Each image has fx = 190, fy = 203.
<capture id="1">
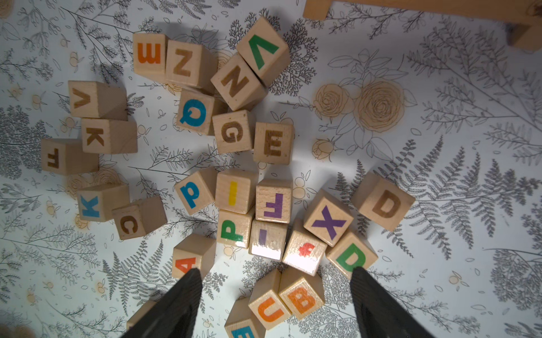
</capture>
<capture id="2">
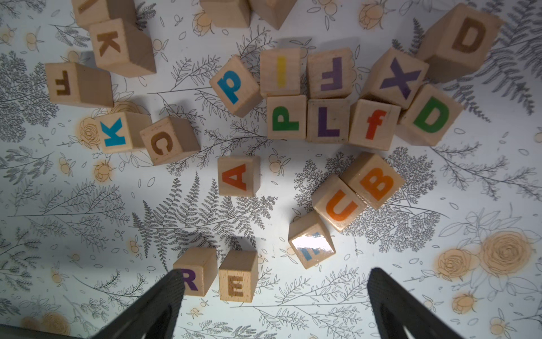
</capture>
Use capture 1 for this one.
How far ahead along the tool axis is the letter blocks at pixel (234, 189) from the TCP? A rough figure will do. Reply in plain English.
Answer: About 0.07m.
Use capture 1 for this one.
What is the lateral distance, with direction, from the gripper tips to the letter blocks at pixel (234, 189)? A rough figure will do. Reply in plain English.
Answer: About 0.03m to the left.
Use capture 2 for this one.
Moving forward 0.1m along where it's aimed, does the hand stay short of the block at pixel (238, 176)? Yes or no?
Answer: no
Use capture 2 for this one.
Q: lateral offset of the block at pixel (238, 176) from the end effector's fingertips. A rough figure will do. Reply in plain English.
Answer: Probably 0.03m to the left.
